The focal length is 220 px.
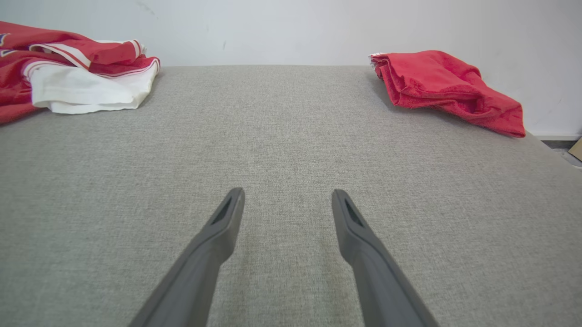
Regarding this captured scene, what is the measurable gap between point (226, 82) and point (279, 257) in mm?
247

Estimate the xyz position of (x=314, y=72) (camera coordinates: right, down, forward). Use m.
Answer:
(0.040, -0.142, 0.349)

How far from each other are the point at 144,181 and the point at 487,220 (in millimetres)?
257

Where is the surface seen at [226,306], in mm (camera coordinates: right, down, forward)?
(-34, 78, 119)

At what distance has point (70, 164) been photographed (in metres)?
0.179

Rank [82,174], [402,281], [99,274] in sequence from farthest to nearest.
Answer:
[82,174] → [99,274] → [402,281]

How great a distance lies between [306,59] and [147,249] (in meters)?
0.559

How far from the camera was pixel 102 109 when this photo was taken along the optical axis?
0.784ft

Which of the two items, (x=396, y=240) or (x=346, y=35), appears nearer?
(x=396, y=240)

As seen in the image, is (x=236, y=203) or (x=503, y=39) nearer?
(x=236, y=203)

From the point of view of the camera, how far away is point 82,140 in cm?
20.1

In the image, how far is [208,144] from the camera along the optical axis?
19.9 centimetres

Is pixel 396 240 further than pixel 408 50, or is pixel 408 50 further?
pixel 408 50

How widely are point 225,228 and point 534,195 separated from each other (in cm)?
24.9

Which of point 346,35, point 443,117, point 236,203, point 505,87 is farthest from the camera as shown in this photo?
point 505,87

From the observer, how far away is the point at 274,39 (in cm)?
54.1

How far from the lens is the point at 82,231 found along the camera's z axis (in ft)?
0.463

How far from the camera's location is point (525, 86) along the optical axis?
0.652 m

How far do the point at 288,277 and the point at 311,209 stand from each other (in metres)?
0.048

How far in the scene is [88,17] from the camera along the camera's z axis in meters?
0.481

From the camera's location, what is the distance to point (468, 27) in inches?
21.19

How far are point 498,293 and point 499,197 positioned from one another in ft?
0.268

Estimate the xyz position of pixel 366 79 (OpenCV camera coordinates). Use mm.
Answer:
(114, -124, 330)
